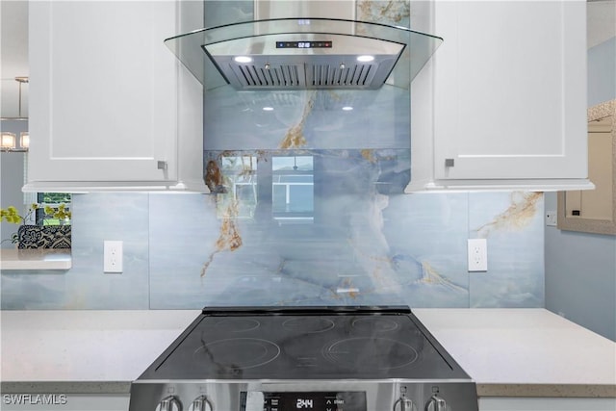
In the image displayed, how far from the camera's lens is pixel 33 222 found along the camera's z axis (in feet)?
14.8

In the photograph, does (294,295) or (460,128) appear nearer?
(460,128)

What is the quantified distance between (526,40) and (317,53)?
0.67 meters

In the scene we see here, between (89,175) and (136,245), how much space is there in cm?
43

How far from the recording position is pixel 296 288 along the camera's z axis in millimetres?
1540

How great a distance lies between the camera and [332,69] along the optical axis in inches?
52.1

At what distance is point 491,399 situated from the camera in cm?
93

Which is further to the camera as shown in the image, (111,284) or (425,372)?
(111,284)

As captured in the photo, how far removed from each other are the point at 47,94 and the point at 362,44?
1014 mm

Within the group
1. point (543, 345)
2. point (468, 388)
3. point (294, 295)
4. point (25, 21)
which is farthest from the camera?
point (25, 21)

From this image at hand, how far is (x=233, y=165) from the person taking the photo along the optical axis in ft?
5.12

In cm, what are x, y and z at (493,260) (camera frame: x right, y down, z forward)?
(75, 22, 153)

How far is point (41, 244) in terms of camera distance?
2.27 metres

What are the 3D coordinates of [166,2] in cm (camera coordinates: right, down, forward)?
(-45, -65, 121)

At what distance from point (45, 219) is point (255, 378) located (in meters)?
4.45

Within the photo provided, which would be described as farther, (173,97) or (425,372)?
(173,97)

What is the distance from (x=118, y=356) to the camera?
42.4 inches

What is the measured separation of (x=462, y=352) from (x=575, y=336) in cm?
44

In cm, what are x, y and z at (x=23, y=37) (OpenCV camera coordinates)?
(-209, -124, 278)

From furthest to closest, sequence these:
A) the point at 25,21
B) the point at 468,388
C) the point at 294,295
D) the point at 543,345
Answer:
1. the point at 25,21
2. the point at 294,295
3. the point at 543,345
4. the point at 468,388

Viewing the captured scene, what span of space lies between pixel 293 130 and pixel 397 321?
0.85 meters

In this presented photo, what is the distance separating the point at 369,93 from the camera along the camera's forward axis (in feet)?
5.09

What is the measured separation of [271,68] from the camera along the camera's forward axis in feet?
4.30
